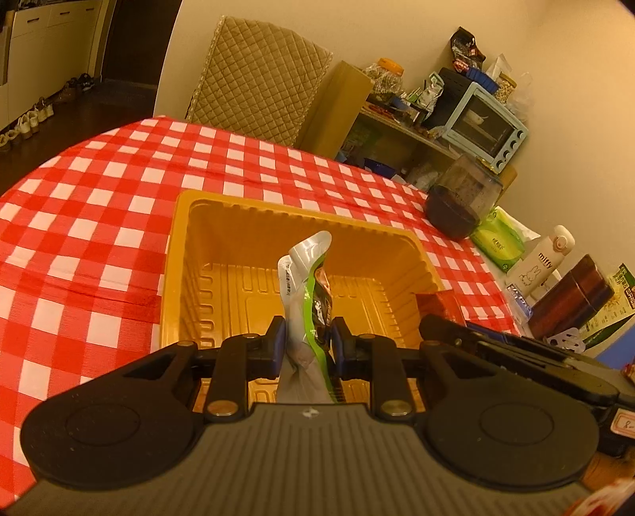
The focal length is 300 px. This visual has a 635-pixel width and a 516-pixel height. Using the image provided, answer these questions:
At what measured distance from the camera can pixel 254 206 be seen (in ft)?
0.87

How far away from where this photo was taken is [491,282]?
49.7 centimetres

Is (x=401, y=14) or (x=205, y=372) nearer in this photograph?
(x=205, y=372)

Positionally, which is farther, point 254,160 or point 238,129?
point 238,129

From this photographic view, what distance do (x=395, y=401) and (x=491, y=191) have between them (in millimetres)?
565

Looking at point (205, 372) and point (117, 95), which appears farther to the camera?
point (117, 95)

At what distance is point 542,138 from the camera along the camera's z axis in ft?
3.27

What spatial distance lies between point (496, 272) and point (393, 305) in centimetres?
40.5

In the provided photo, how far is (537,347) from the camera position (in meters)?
0.16

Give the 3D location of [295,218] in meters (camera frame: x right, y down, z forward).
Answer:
(-0.014, -0.031, 0.284)

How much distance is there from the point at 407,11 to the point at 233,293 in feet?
4.54

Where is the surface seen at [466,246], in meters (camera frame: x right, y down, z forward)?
(0.335, -0.009, 0.571)

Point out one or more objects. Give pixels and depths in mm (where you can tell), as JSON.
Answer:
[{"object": "orange plastic tray", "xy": [174, 254], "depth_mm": 195}, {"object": "dark glass jar", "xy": [460, 198]}, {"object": "brown box", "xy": [572, 298]}, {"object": "silver-and-green snack packet", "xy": [303, 289], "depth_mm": 135}, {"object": "white bottle", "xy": [544, 258], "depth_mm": 465}]

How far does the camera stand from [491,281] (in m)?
0.50

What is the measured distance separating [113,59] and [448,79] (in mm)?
2941

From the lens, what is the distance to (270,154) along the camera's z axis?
0.50 metres

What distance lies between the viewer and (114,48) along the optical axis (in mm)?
1888

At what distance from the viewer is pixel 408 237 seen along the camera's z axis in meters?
0.34
